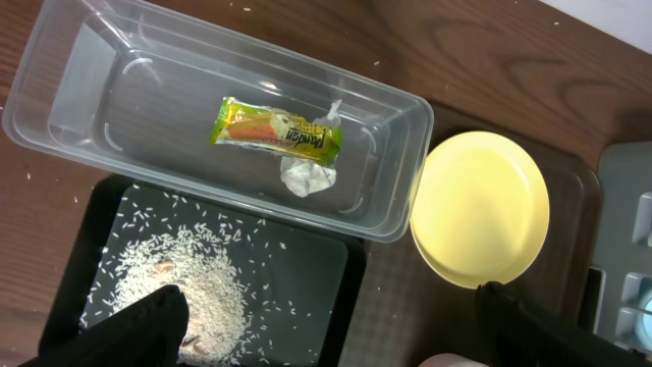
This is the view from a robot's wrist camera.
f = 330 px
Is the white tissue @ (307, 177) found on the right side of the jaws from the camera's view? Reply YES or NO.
NO
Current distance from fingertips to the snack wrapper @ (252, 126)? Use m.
The fingertips are 0.273 m from the snack wrapper @ (252, 126).
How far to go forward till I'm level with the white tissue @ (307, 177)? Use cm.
Estimated 23.9 cm.
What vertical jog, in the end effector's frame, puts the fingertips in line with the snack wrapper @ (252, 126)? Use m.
The gripper's vertical error to the snack wrapper @ (252, 126), expressed in its own frame, is 0.025 m down.
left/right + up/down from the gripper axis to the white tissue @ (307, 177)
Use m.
The sideways and vertical offset from the gripper's axis to the white tissue @ (307, 177) is 0.022 m left and 0.072 m down.
